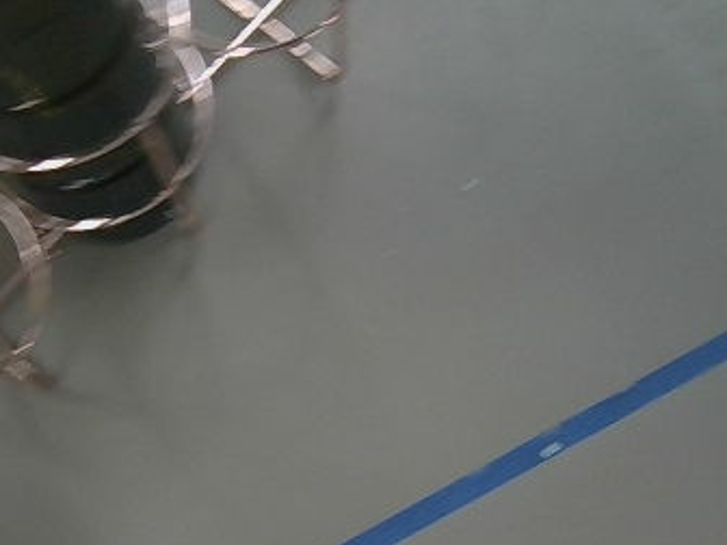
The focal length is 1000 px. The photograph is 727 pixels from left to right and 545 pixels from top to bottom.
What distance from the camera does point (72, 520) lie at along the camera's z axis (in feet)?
1.261

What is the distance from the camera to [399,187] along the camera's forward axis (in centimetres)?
42.0

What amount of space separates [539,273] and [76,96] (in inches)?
7.71

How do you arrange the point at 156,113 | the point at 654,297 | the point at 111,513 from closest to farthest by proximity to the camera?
the point at 156,113 < the point at 111,513 < the point at 654,297

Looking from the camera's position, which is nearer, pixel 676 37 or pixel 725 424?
pixel 725 424

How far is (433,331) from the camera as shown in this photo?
407 mm

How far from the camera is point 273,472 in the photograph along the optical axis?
392 mm

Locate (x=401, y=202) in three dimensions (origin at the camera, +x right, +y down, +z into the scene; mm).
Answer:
(15, -28, 419)

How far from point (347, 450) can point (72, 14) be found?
19.6 cm

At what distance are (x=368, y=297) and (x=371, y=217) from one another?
0.110 ft

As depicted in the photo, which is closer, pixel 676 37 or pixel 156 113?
pixel 156 113

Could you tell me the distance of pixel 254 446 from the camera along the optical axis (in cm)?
39.4

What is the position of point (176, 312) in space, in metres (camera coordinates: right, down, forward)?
(-0.076, 0.016, 0.405)

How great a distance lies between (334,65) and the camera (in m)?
0.431

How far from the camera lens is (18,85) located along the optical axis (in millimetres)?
302

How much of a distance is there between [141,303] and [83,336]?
2.7cm

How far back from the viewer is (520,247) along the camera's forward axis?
416mm

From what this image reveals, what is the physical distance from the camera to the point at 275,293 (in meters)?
0.408

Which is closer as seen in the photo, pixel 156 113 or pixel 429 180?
pixel 156 113

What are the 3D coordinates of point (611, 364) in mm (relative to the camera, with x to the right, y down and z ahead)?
(96, 37, 407)

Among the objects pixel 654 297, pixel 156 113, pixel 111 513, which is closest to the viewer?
pixel 156 113

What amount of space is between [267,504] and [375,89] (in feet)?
0.582

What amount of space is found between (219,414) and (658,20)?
24.3cm
